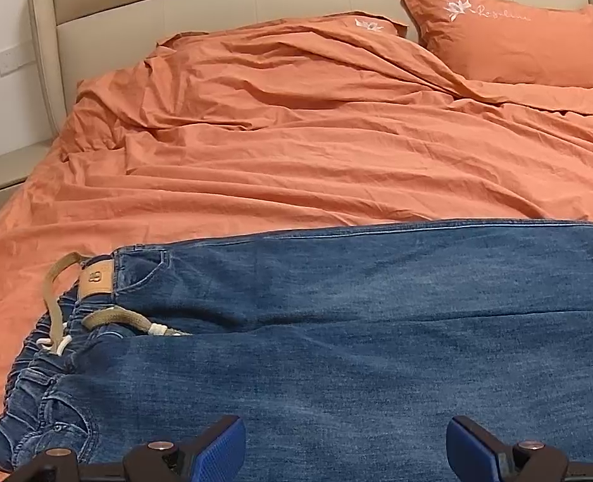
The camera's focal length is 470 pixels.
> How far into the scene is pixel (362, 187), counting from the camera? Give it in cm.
about 70.3cm
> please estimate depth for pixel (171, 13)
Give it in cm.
about 127.5cm
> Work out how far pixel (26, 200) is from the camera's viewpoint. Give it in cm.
about 81.6cm
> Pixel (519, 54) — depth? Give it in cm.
about 116.1cm
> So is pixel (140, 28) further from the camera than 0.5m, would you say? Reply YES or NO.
YES
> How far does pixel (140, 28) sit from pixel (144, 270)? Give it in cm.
about 104.2cm
